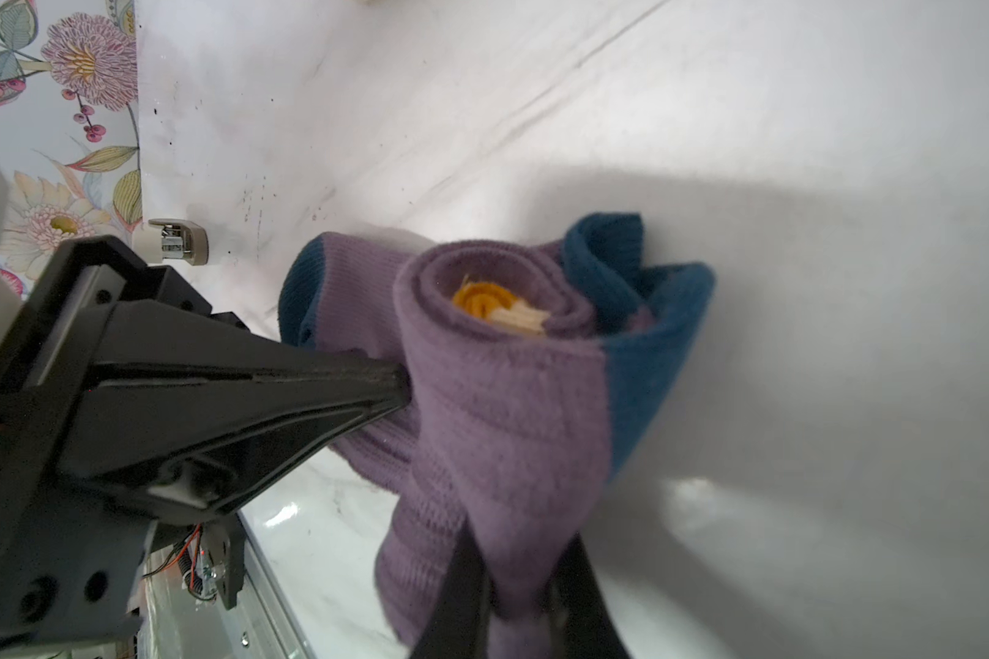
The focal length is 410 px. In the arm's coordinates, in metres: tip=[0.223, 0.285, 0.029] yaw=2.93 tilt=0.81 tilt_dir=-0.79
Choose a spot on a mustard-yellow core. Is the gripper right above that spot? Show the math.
Mustard-yellow core: pixel (485, 300)
Where the gripper would land: (558, 479)
Gap right in the image ≈ 0.002 m
Gap up in the image ≈ 0.047 m
Image right, in the arm's axes = (cos(yaw), sin(yaw)) = (cos(2.93), sin(2.93)) = (-0.978, 0.210)
Image up, in the arm's axes = (-sin(yaw), cos(yaw)) = (-0.210, -0.978)
Move = gap right × image right + gap up × image up = 0.002 × (-0.978, 0.210) + 0.047 × (-0.210, -0.978) = (-0.012, -0.046) m
New position = tip + move = (0.223, 0.285) + (-0.012, -0.046) = (0.211, 0.239) m
Length of the move = √((-0.012)² + (-0.046)²) = 0.048 m
Lined up (within 0.02 m)? 0.048 ≥ 0.02, so no
